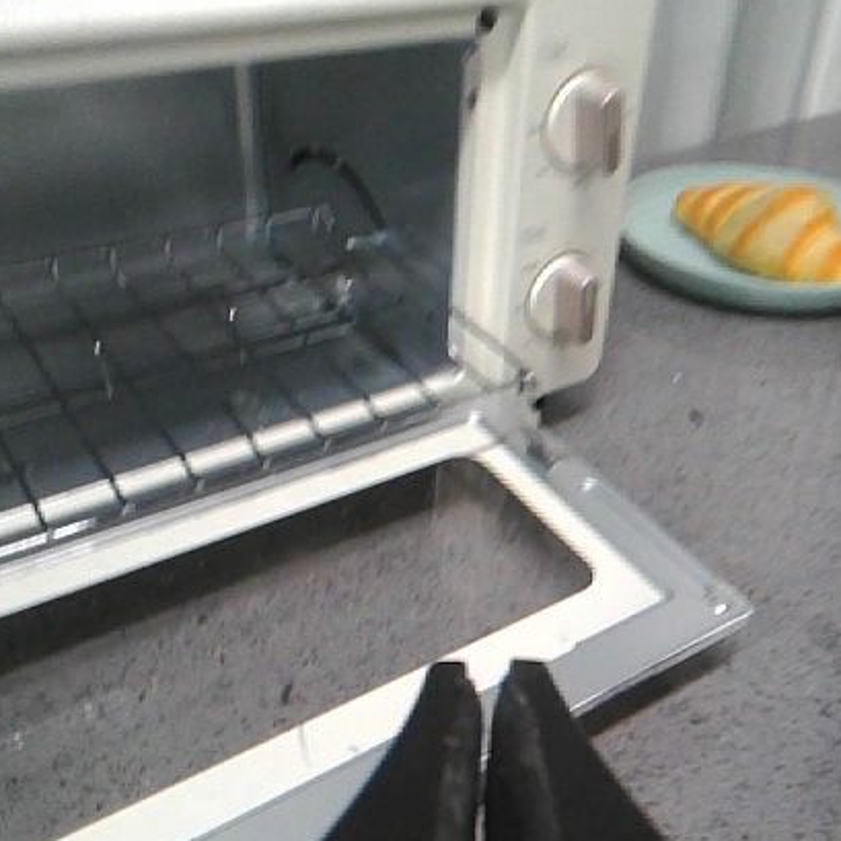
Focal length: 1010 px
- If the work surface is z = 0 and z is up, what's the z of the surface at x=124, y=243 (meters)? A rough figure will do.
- 0.06 metres.
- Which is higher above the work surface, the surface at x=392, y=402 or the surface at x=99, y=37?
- The surface at x=99, y=37.
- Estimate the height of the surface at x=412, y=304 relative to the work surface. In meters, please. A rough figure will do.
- 0.06 metres.
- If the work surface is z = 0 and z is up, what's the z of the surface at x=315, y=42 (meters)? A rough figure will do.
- 0.20 metres.
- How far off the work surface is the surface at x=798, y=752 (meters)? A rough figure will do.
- 0.00 metres.
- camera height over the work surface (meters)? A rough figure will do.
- 0.28 metres.
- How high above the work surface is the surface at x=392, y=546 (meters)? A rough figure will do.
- 0.00 metres.
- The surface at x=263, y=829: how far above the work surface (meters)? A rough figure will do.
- 0.04 metres.
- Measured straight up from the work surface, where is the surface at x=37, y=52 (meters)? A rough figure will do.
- 0.20 metres.
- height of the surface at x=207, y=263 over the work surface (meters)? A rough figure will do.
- 0.04 metres.
